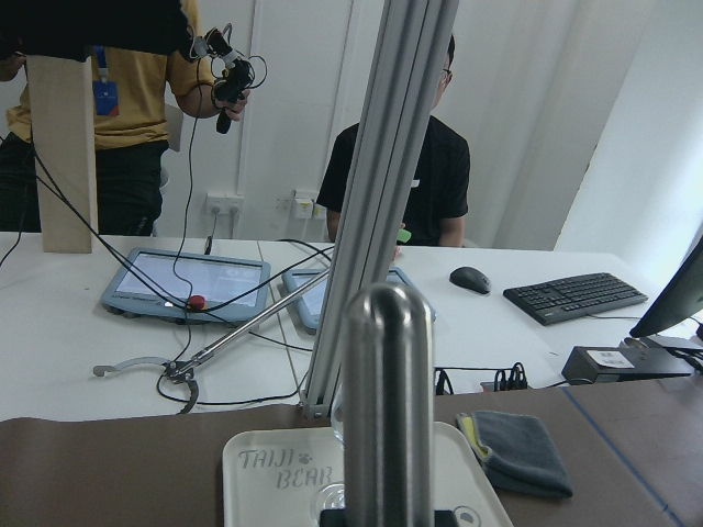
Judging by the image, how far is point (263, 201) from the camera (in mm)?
2567

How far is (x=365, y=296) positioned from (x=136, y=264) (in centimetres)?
104.4

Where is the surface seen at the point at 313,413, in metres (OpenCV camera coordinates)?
(-0.049, 0.188, 0.652)

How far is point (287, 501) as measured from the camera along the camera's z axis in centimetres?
54.6

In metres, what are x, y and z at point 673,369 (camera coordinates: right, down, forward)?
(0.636, 0.204, 1.006)

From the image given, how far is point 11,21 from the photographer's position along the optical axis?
0.886 m

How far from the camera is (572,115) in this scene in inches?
88.06

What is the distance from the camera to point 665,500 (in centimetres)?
65.2

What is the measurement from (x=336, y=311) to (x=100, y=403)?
1.371ft

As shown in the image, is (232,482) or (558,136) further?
(558,136)

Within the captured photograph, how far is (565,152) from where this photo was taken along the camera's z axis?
2.278m

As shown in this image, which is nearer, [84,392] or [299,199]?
[84,392]

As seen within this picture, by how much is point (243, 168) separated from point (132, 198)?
1.091 meters

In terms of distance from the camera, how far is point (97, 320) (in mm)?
919

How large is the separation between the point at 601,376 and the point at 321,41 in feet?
6.217

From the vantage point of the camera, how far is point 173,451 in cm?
57.3

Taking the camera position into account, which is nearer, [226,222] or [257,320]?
[257,320]

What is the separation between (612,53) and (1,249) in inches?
87.03

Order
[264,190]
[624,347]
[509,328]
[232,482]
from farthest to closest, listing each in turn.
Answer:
[264,190] → [509,328] → [624,347] → [232,482]

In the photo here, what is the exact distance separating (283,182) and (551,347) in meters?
1.731

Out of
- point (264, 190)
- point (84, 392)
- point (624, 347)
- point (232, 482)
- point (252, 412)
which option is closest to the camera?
point (232, 482)

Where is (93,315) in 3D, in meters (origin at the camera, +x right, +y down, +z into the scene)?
(-0.469, 0.089, 0.927)

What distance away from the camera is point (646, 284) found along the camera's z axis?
151.8cm
